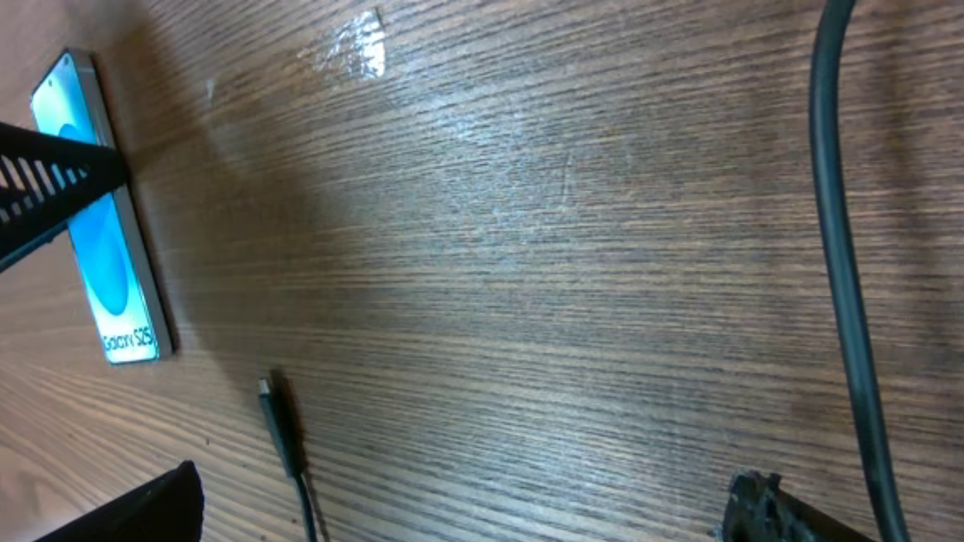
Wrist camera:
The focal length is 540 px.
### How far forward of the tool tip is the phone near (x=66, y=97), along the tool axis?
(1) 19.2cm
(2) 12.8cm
1

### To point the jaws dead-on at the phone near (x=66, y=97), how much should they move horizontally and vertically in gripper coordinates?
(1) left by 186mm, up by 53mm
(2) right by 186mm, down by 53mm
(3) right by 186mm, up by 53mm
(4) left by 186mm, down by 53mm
1

